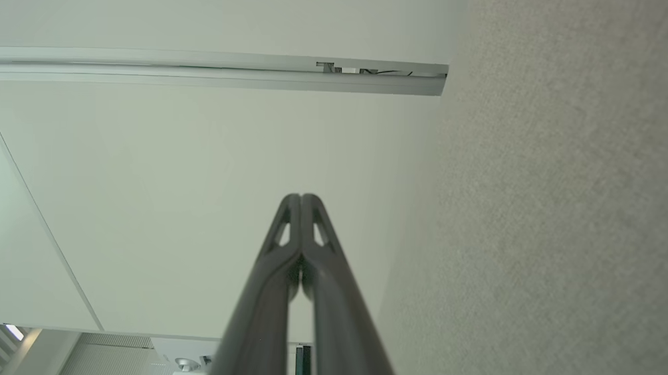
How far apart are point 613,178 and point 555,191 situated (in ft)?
0.12

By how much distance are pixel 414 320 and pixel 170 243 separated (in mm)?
766

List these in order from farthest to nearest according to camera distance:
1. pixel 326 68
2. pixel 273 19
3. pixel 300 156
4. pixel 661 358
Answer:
pixel 300 156 > pixel 326 68 > pixel 273 19 > pixel 661 358

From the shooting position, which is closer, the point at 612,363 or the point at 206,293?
the point at 612,363

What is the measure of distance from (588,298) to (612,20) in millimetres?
138

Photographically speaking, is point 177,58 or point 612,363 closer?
point 612,363

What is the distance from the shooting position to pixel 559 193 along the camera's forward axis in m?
0.19

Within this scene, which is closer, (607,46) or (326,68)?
(607,46)

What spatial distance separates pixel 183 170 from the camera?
778 millimetres

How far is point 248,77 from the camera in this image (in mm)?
659

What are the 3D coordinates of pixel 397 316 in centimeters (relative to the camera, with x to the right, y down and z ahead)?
(9.4, 19.3, 49.9)

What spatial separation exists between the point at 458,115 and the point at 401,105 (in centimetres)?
38.7

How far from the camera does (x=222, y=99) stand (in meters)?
0.68

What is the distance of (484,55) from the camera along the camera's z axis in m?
0.29

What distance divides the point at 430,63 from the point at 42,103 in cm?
83.7

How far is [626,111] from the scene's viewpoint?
6.16 inches

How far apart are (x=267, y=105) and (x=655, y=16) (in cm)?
62.4

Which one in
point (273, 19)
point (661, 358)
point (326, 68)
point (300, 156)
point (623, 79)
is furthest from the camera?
point (300, 156)

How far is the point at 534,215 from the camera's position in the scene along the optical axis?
0.703 ft

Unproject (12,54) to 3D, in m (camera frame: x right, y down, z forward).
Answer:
(-0.668, -0.277, 0.600)

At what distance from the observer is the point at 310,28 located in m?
0.61

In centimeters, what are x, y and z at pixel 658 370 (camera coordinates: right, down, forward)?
(13.4, 7.6, 13.9)

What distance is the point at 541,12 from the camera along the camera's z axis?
0.22 metres
